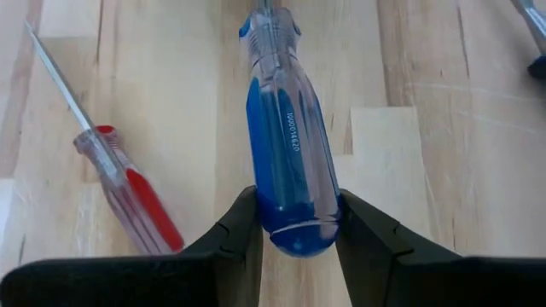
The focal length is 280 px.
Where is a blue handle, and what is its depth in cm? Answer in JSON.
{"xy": [293, 217], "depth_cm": 8.6}
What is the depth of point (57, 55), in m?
0.197
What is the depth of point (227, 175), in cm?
17.7
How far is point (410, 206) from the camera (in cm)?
17.0
